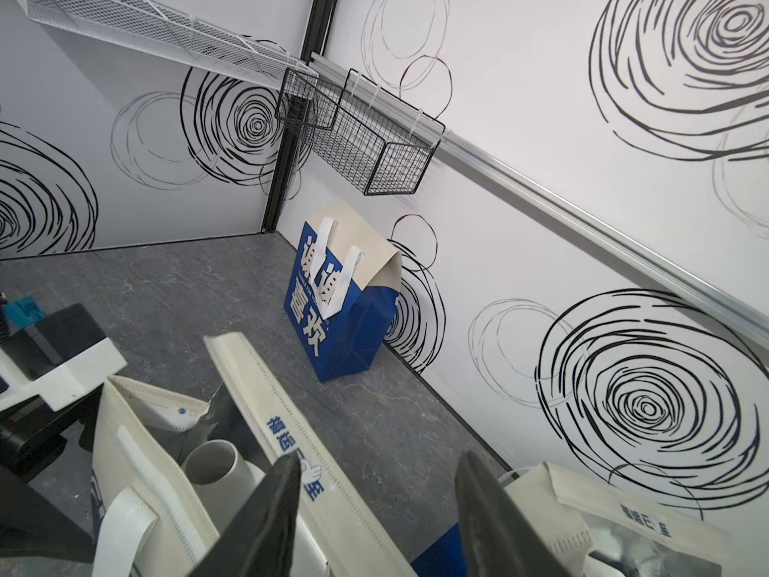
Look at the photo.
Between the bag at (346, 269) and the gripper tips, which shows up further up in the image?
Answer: The bag at (346, 269).
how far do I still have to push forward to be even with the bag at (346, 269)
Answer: 42.1 centimeters.
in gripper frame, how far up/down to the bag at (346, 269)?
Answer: 14.0 centimeters down.
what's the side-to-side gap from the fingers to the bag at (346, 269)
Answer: 5.6 centimeters to the left.
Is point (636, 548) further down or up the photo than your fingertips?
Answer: Down.
